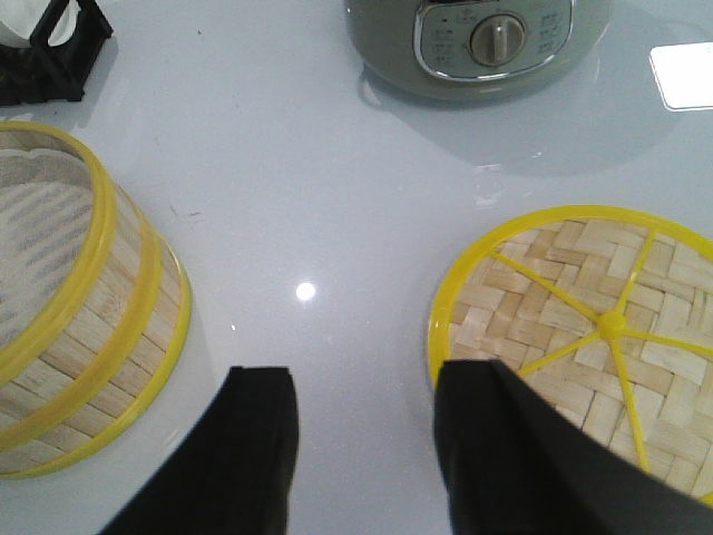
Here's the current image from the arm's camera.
(1) Which one's nearer, point (22, 370) or point (555, 117)?
Solution: point (22, 370)
(2) Does point (506, 320) lie beyond 30 inches of the camera? (yes/no)
Solution: no
(3) Is point (115, 206) in front of point (176, 122), as seen from the camera? (yes/no)
Solution: yes
(4) Of point (531, 70) and point (292, 64), which sits deeper in the scene?
Solution: point (292, 64)
(5) Give me the direct distance from point (176, 122) to point (531, 70). Measure in inches. Round it.
Solution: roughly 13 inches
